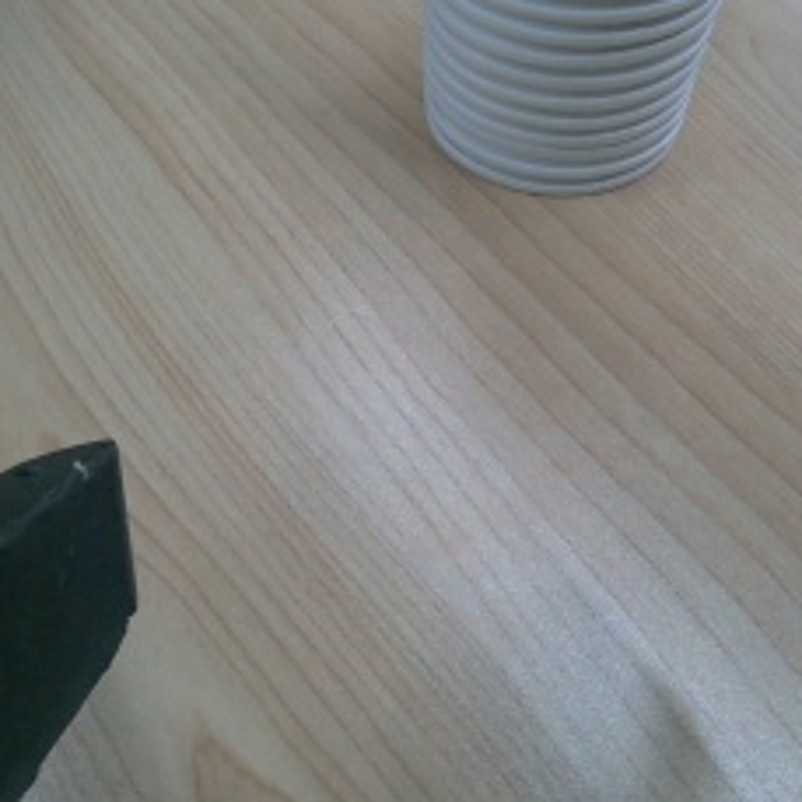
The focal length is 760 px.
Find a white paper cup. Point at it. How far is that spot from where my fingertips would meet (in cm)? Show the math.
Where the fingertips would meet: at (493, 464), depth ≈ 11.2 cm
White paper cup: at (562, 78), depth ≈ 17.1 cm
Forward = object depth - fingertip depth = 17.1 - 11.2 = 5.9 cm
Right of the fingertips ≈ 2.0 cm
Down from the fingertips ≈ -8.3 cm
Distance = √(forward² + right² + down²) = √(5.9² + 2.0² + (-8.3)²) = 10.4 cm
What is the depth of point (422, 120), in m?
0.217
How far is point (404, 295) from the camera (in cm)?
18.3
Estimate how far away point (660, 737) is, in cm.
13.1
